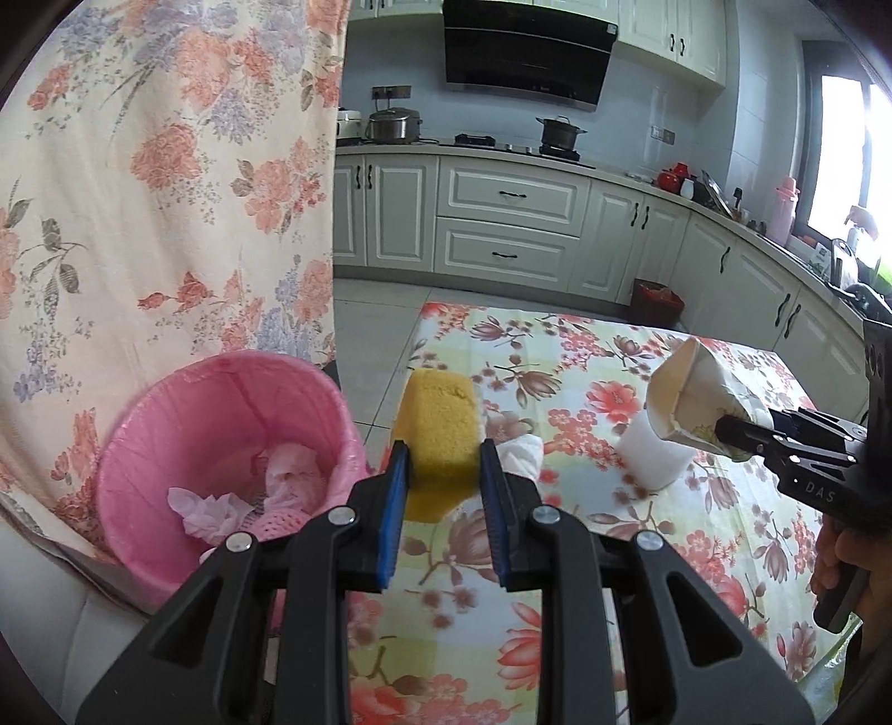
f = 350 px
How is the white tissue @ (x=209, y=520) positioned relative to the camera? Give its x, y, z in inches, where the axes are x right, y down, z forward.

(-10.0, 6.5, 11.1)

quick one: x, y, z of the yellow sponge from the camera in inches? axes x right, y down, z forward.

(-0.1, 0.8, 4.8)

